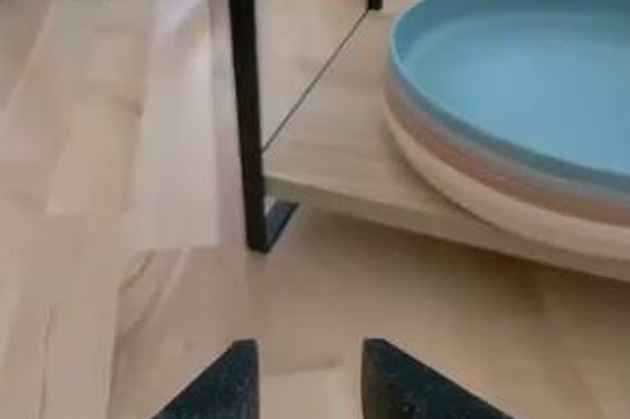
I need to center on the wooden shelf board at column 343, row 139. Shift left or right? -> Right
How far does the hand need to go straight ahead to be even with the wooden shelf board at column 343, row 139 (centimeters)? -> 17.9 centimeters
